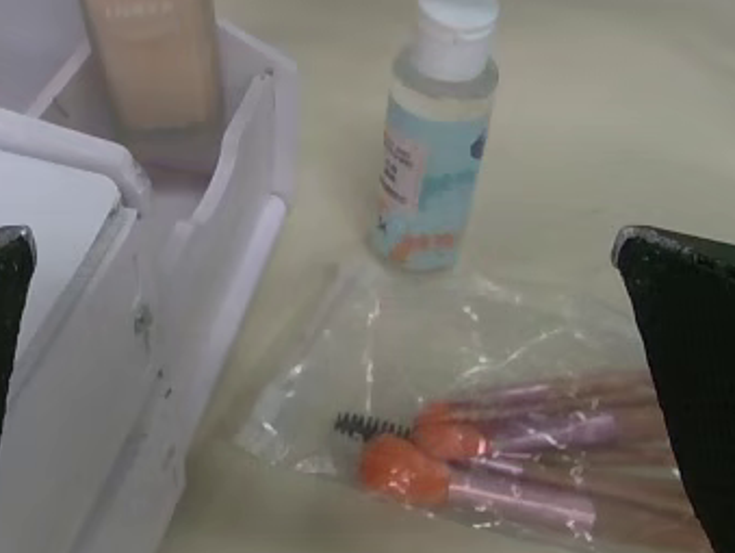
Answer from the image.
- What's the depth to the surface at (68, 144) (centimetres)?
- 14.9 centimetres, roughly.
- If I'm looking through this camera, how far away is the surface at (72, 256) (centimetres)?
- Roughly 13.8 centimetres from the viewpoint.
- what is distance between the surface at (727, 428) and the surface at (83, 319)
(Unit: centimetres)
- Just about 9.3 centimetres.
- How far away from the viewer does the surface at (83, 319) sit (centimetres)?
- Approximately 13.5 centimetres.
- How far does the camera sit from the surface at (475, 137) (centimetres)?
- The camera is 26.0 centimetres from the surface at (475, 137).
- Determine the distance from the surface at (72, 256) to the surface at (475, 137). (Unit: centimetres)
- approx 15.1 centimetres
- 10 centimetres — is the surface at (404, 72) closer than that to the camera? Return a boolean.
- False
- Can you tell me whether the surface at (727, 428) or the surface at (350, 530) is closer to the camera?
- The surface at (727, 428), it seems.
